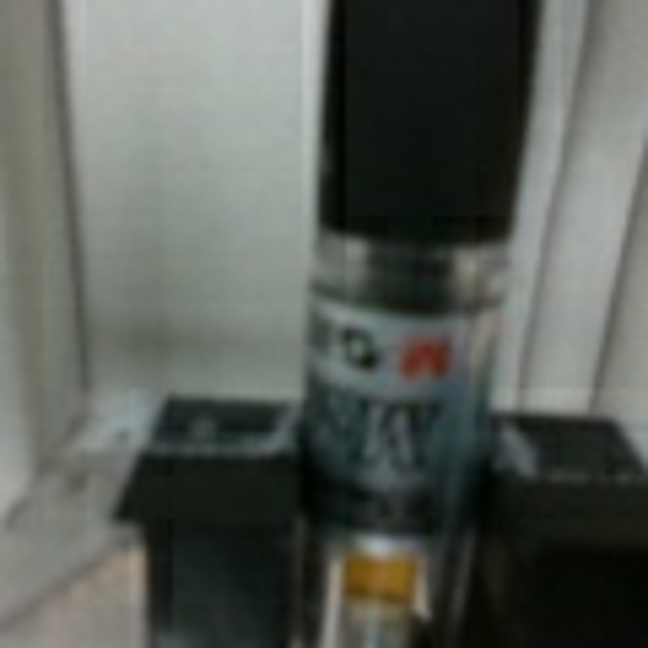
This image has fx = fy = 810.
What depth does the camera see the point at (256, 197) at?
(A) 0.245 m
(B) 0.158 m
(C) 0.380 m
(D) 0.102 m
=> (D) 0.102 m
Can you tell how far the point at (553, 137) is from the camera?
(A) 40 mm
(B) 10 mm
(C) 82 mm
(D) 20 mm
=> (C) 82 mm
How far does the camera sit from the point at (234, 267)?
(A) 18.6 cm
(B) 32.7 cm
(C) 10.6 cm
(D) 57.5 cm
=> (C) 10.6 cm
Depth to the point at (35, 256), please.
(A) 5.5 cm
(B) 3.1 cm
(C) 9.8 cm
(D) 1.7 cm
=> (C) 9.8 cm
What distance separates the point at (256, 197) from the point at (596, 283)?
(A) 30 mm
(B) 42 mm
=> (B) 42 mm
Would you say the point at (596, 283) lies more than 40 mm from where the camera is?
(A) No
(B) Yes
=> (B) Yes
